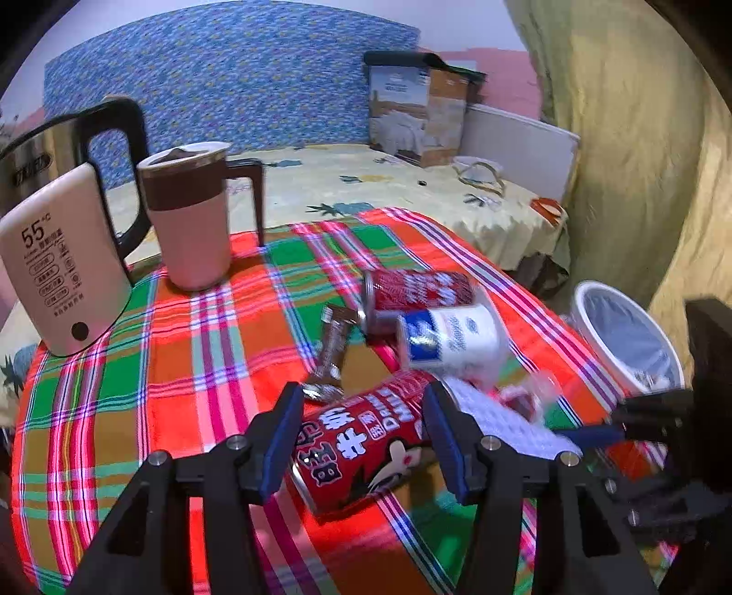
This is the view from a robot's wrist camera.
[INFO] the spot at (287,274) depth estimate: 275 mm.
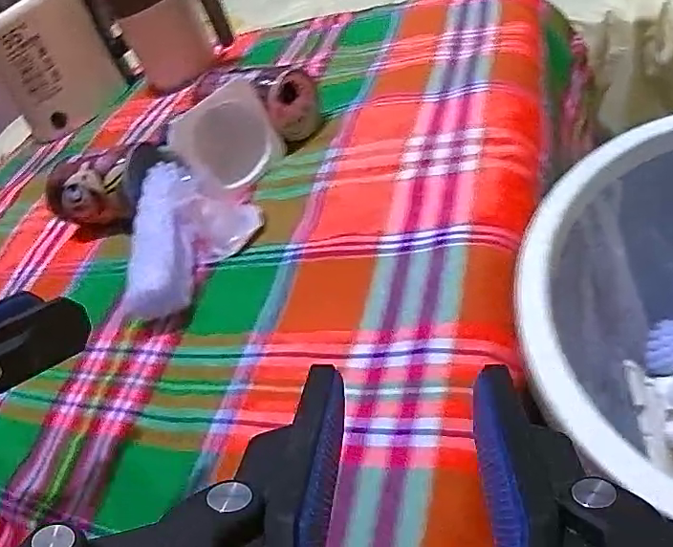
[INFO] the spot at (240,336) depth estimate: 271 mm.
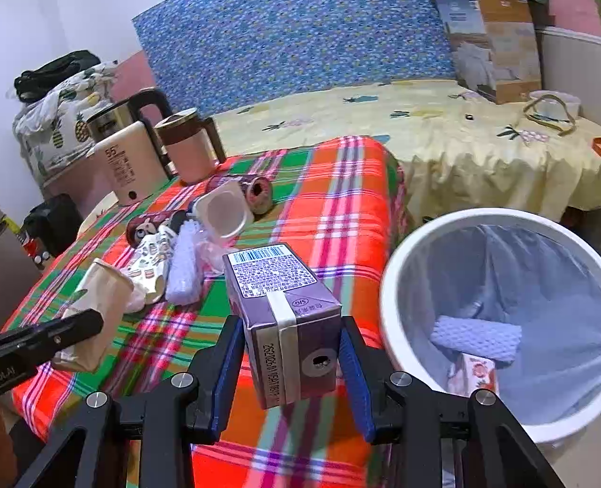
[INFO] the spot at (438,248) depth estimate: 277 mm.
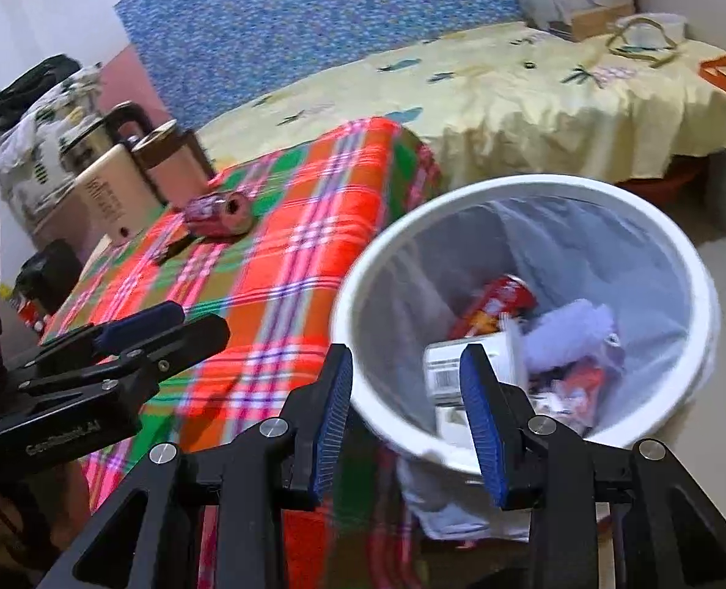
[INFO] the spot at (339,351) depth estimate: 117 mm.
